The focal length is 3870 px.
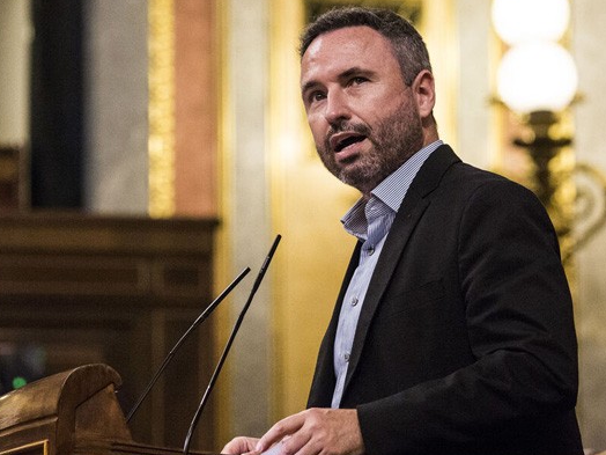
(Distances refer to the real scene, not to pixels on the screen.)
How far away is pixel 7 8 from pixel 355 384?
1050 cm

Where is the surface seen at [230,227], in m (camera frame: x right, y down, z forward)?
(-0.25, 0.00, 13.43)

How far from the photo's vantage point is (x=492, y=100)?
40.7 ft

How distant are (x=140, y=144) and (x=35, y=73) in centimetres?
82

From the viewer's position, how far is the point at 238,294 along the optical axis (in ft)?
44.0

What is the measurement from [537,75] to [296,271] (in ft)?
6.82

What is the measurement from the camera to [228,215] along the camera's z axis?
1344cm

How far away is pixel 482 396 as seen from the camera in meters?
4.42

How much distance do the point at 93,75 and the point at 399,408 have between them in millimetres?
9189

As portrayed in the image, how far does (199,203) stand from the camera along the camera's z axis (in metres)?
13.4

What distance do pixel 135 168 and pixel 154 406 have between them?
172 cm

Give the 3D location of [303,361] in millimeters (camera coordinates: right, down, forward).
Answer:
(2, 465, 13407)

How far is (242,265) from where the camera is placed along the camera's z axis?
13.4 metres

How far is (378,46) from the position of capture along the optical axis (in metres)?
5.18

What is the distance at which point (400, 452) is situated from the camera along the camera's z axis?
442 cm

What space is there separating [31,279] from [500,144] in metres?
2.38

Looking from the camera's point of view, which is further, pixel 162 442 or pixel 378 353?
pixel 162 442

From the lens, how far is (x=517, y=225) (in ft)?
15.5

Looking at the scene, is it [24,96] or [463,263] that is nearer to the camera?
[463,263]

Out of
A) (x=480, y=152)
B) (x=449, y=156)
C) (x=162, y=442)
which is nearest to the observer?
(x=449, y=156)

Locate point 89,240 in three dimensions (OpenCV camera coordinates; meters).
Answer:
(-0.68, 0.04, 12.25)

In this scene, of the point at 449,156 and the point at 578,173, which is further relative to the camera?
the point at 578,173

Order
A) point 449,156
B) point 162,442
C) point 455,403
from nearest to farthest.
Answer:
point 455,403
point 449,156
point 162,442
